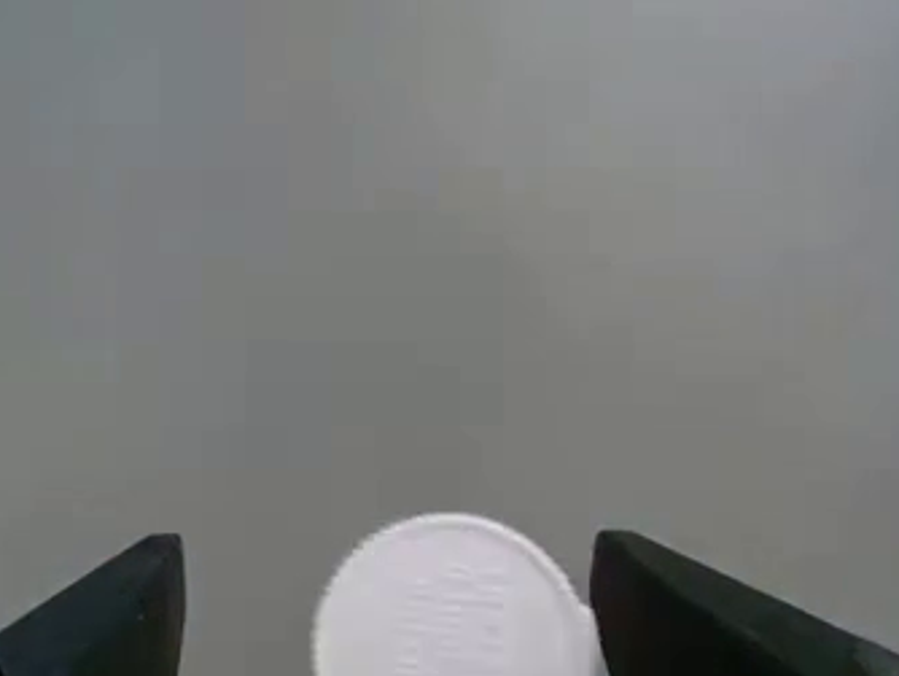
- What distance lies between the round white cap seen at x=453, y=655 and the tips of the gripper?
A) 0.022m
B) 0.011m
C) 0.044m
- A
